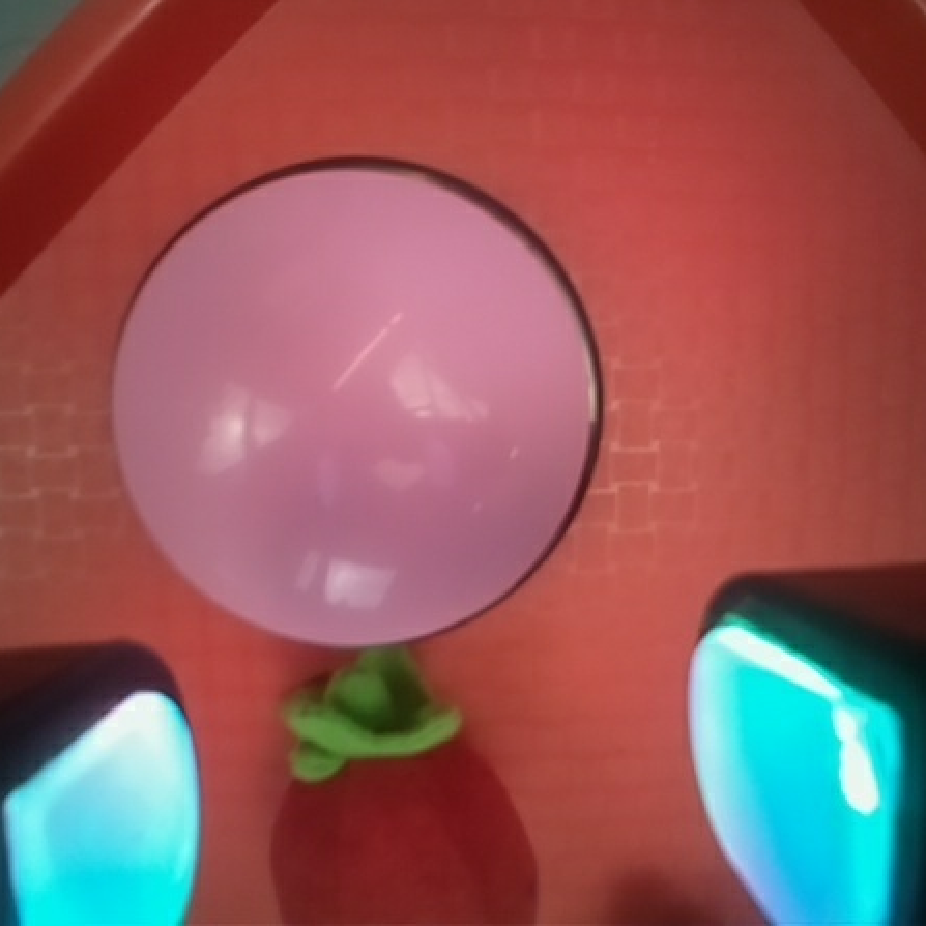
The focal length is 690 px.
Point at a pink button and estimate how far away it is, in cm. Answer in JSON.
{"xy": [355, 390], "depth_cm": 9.9}
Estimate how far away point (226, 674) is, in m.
0.135
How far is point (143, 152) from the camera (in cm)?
12.5
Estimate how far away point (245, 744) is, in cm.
13.6
